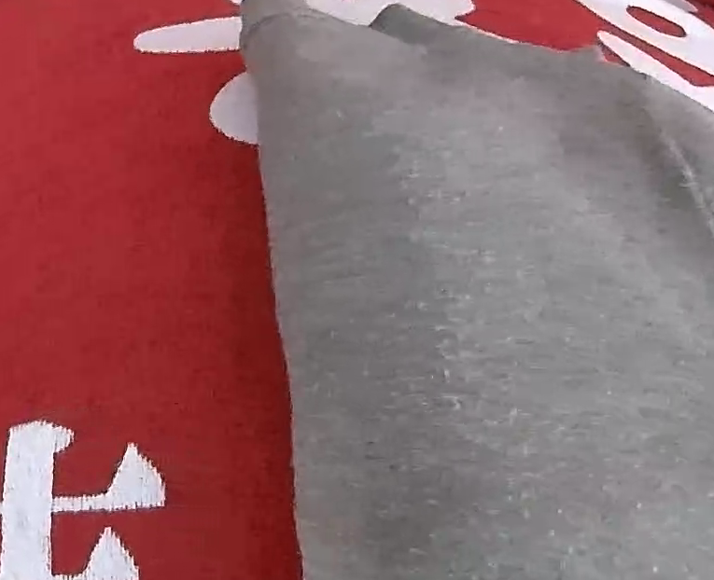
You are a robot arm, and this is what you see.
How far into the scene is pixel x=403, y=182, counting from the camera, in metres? 0.159 metres.
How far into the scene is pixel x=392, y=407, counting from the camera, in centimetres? 13.6 centimetres.
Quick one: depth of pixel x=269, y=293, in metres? 0.196 metres.
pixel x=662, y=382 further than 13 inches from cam No.
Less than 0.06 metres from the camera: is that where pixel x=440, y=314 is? No.
